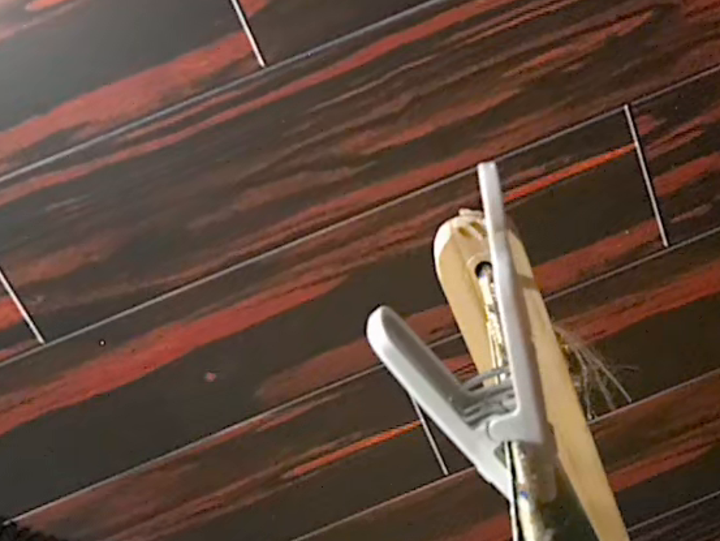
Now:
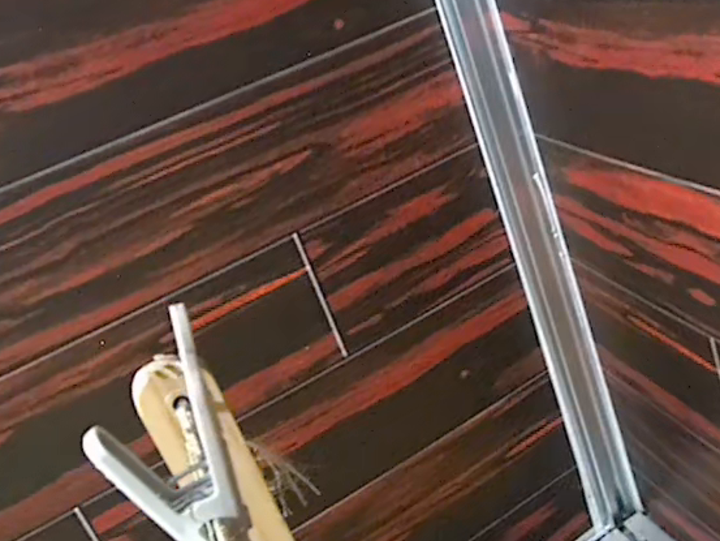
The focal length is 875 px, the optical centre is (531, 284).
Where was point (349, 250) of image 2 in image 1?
[683, 129]
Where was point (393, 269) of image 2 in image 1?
out of view
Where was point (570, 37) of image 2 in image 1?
out of view
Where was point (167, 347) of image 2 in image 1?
[474, 204]
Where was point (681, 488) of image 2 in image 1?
out of view
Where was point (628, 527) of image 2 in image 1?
out of view
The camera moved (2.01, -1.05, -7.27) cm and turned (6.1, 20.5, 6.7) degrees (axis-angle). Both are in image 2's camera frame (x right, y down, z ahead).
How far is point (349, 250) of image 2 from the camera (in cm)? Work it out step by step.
Same point in image 1: (683, 129)
Lens distortion: small, but non-square pixels can throw off triangulation
Depth ≈ 74.5 cm
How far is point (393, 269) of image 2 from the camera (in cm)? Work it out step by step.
Same point in image 1: out of view, so can't triangulate
Depth ≈ 77.0 cm
